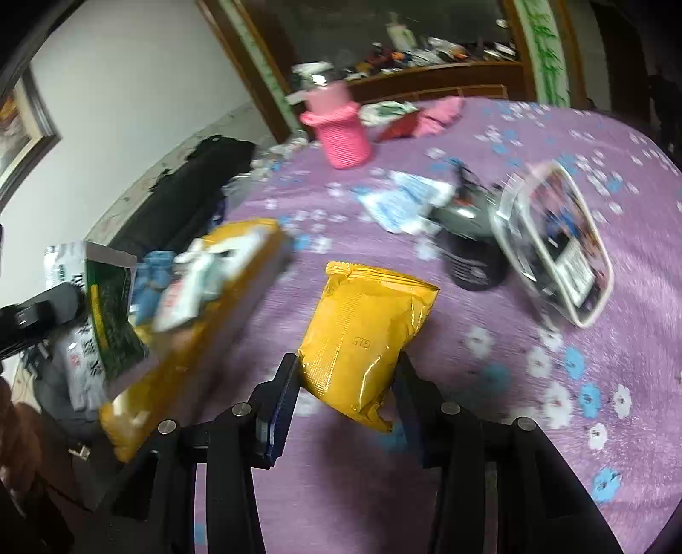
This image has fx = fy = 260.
**Can you tell how far the pink-sleeved bottle located at (x=341, y=128) is from the camera? A rough figure will do.**
Roughly 14 inches

**distance from camera to the yellow tray located at (x=238, y=298)? A rough figure will do.**
Roughly 9 inches

**Calculate the distance from the blue-white pouch located at (x=405, y=204) to the yellow tray located at (x=238, y=298). A rough figure will do.**
Roughly 7 inches

